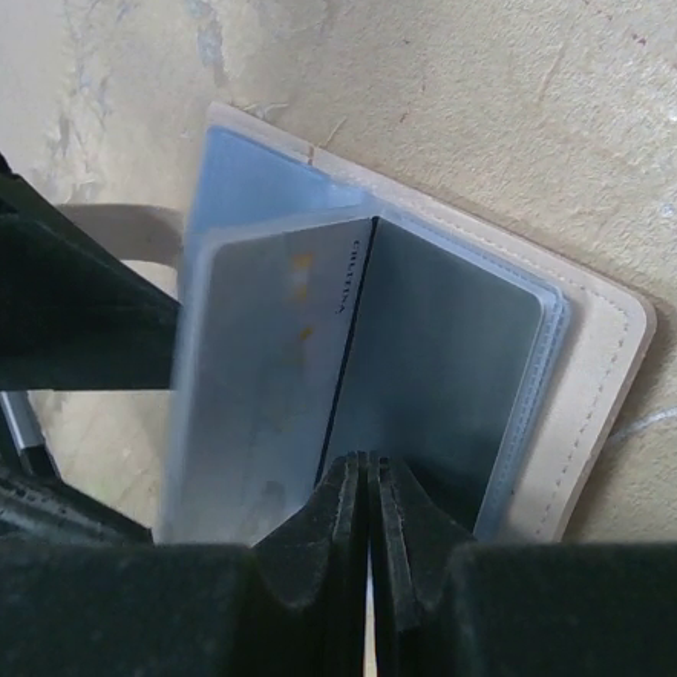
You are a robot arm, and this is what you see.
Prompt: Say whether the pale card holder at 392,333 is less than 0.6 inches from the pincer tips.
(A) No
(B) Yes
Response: A

